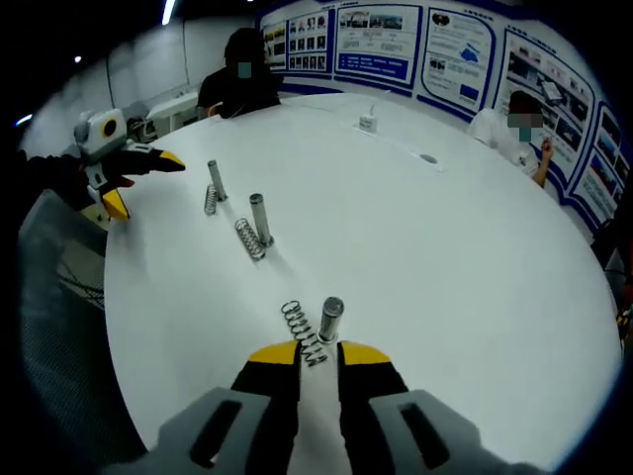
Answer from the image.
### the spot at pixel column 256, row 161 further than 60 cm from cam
No.

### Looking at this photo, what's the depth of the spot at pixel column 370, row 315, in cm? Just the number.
16.1

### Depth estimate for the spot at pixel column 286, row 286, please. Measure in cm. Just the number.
17.5

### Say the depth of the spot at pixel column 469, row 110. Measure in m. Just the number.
1.229

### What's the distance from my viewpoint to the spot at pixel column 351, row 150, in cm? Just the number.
35.6

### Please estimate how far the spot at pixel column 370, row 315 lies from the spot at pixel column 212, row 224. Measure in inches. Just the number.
7.7

